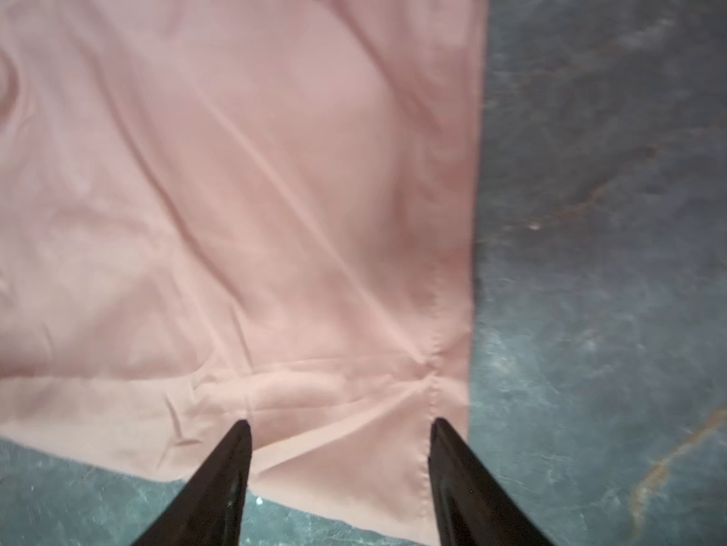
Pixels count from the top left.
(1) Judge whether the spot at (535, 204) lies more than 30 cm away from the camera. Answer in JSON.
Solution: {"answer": false}
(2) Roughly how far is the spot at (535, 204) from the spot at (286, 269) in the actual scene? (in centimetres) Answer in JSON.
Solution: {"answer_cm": 13.6}
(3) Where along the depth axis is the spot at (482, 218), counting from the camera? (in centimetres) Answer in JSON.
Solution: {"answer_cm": 16.5}
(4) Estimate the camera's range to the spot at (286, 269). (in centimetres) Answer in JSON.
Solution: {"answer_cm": 17.8}
